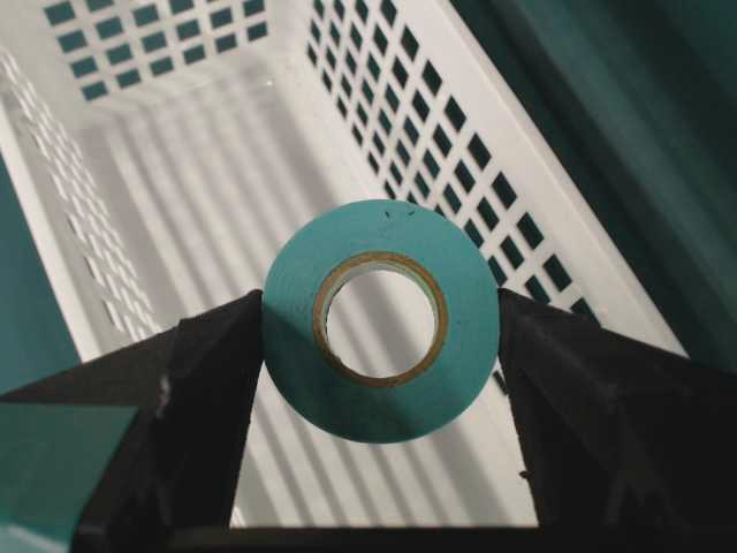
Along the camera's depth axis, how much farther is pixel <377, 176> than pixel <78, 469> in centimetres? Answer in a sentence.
Pixel <377, 176> is more remote from the camera than pixel <78, 469> by 25.3 cm.
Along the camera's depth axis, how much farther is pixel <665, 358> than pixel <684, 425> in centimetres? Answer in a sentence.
Pixel <665, 358> is more remote from the camera than pixel <684, 425> by 2.4 cm.
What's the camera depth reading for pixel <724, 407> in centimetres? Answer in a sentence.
Seen from the camera, pixel <724, 407> lies at a depth of 8.8 cm.
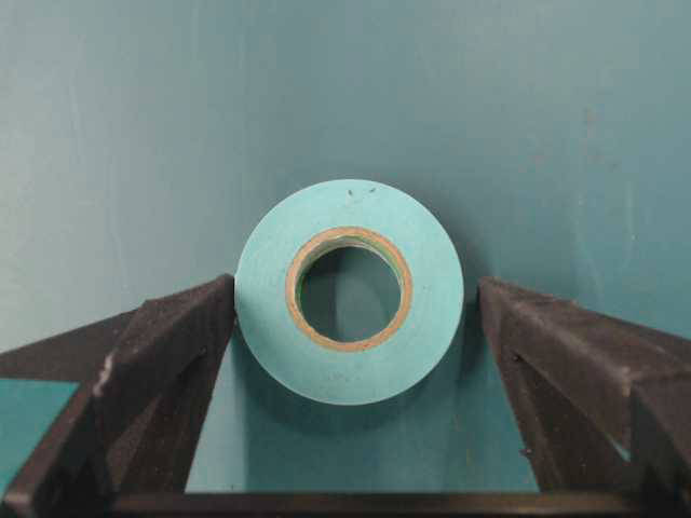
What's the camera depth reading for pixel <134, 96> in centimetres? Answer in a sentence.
Seen from the camera, pixel <134, 96> lies at a depth of 18.9 cm.
